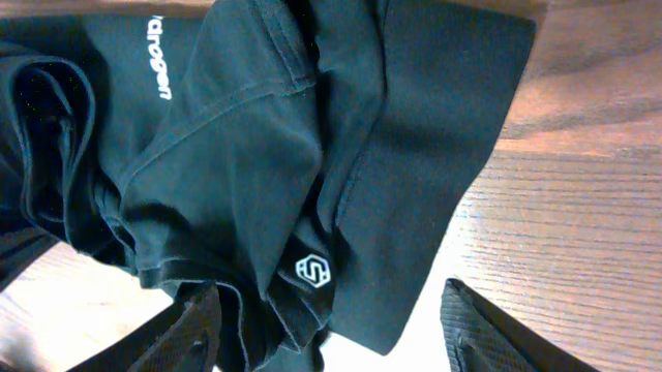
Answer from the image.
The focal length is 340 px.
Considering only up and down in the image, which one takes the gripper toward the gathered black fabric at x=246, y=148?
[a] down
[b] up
b
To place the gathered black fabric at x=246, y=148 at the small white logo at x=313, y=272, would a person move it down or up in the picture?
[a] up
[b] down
b
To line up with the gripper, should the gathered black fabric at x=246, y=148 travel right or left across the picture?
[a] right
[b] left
a
